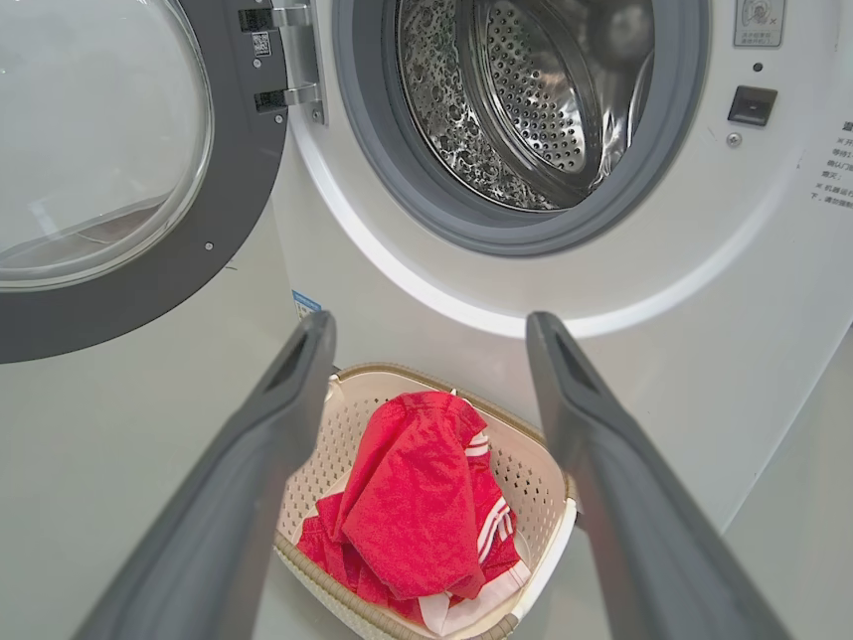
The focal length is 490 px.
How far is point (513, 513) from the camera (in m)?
0.527
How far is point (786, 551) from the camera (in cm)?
53.4
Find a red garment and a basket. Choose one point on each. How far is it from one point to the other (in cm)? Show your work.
Red garment: pixel (410, 537), depth ≈ 45.8 cm
Basket: pixel (538, 492), depth ≈ 49.7 cm
Gap across the image ≈ 13.5 cm
Depth gap = 49.7 − 45.8 = 3.9 cm
Total distance = √(gap across the image² + depth gap²) = √(13.5² + 3.9²) = 14.1 cm
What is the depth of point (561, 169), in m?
0.736
